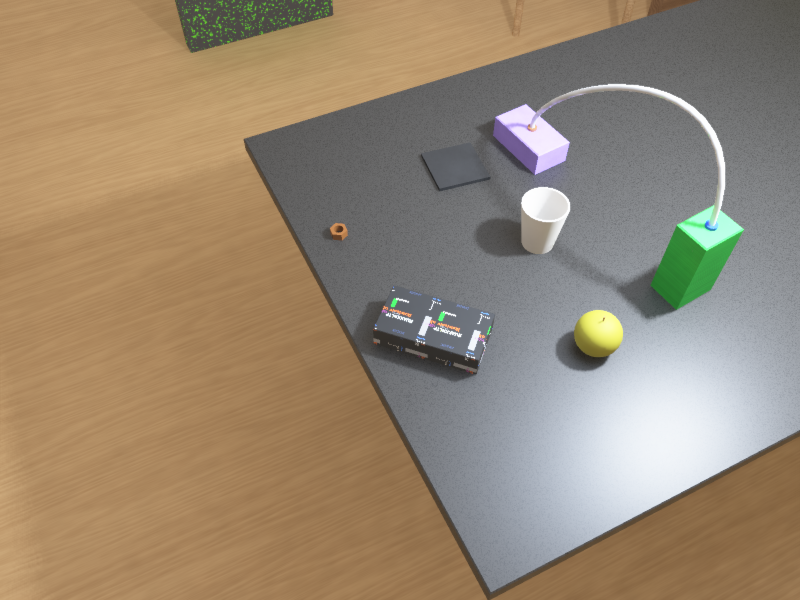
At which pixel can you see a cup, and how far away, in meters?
(542, 208), 1.198 meters

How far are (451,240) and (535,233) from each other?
5.64 inches

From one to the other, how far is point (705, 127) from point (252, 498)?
1.216 metres

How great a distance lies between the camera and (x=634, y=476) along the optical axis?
0.969m

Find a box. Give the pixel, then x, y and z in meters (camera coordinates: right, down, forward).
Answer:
(434, 329), at (0.050, 0.043, 1.064)

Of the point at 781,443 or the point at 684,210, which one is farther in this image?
the point at 684,210

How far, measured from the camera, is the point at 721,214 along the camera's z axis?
3.482ft

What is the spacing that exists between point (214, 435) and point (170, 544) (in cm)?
26.7

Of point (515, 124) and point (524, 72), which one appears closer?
point (515, 124)

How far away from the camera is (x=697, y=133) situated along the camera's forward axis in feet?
4.548

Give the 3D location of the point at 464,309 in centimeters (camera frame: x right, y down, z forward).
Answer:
(9.6, 1.4, 108.6)

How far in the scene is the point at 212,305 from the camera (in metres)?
1.990

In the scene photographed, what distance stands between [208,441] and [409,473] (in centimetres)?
48.5

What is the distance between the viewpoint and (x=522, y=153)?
1.319 meters

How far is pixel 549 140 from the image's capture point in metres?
1.303

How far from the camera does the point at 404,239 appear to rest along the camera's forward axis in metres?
1.223

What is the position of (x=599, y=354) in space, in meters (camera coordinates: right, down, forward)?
(0.286, 0.078, 1.051)

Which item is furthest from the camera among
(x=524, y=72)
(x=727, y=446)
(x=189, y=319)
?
(x=189, y=319)

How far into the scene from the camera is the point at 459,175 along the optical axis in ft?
4.285
